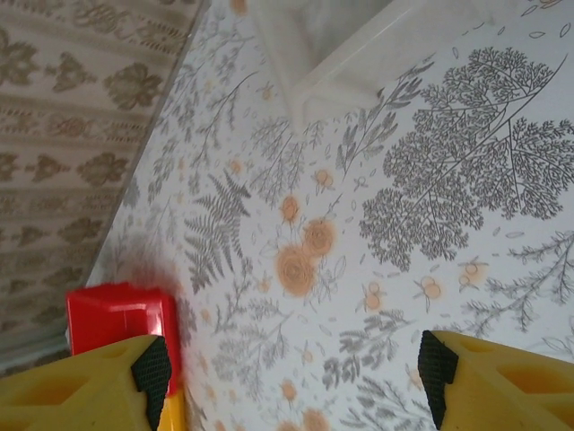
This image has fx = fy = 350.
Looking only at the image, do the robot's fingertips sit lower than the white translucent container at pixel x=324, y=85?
yes
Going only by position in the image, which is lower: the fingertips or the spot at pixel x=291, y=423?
the spot at pixel x=291, y=423
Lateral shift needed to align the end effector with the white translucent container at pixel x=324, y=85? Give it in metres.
0.019 metres right
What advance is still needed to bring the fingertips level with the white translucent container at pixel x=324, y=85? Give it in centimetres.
13.9 centimetres
